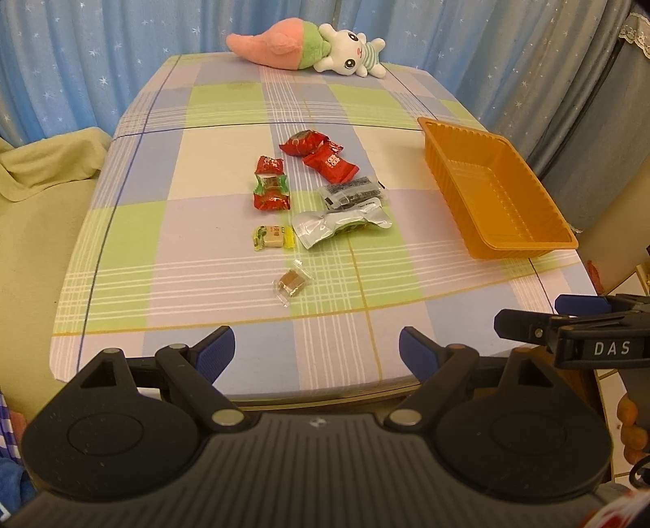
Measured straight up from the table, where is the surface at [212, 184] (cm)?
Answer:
~0.0 centimeters
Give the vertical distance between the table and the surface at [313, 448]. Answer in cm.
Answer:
~21.3 centimeters
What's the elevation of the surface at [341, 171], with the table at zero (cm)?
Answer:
~1.6 centimeters
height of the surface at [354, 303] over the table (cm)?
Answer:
~0.0 centimeters
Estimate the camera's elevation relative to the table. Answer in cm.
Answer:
~27.6 centimeters
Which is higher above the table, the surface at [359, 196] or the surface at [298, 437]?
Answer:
The surface at [298, 437]
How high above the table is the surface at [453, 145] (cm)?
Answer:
~2.9 centimeters
